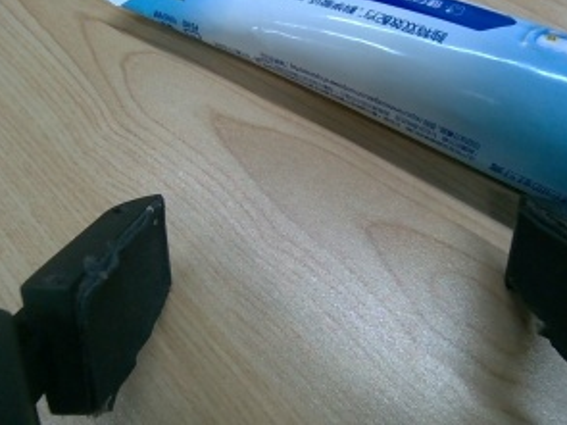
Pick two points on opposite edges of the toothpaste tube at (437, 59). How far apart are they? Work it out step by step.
Actual span ≈ 3.5 cm
Edge pixels: (406, 132), (462, 2)
Span in the image = √((462 − 406)² + (132 − 2)²) = 142 px
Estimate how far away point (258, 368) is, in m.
0.093
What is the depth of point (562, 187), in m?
0.094
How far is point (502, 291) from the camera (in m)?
0.101
